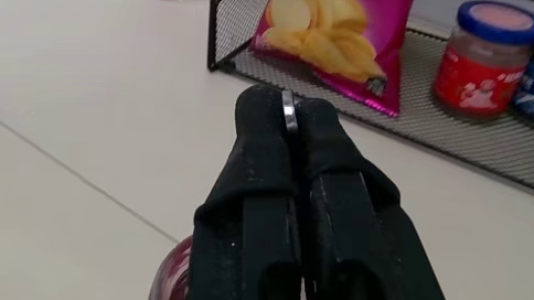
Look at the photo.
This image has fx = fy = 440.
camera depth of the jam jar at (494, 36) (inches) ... 12.0
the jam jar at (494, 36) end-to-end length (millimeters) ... 90
